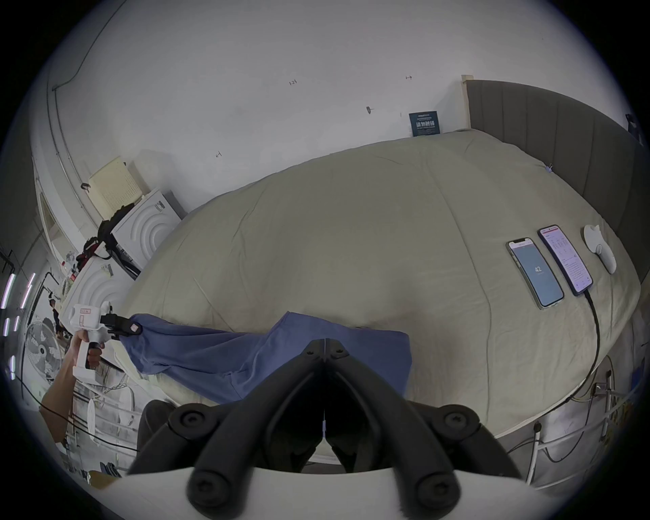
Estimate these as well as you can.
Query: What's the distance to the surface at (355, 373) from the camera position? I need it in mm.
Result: The depth is 72 mm.
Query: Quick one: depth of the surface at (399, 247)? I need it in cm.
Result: 34.2 cm from the camera.
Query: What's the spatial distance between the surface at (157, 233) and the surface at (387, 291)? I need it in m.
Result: Roughly 1.570 m in a straight line.
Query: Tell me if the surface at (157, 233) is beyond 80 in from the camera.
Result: no
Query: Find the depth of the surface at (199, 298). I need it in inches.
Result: Maybe 17.2 in.
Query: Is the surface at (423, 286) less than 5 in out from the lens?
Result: no
